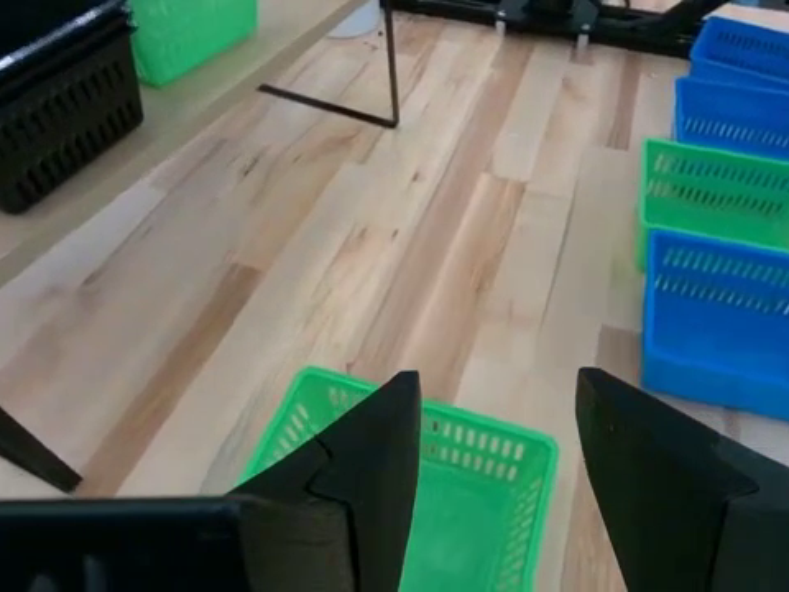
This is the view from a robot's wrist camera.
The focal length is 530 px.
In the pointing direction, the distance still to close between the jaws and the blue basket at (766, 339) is 27 cm.
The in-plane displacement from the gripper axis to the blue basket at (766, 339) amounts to 23 cm right and 11 cm down.
